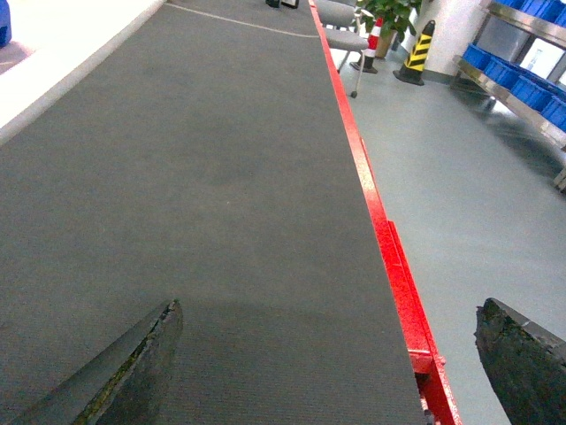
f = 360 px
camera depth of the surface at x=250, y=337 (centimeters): 35
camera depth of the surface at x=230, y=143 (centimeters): 63
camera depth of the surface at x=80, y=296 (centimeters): 35
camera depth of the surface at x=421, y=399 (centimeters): 36
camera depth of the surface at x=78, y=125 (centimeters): 58
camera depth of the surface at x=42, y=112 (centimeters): 58
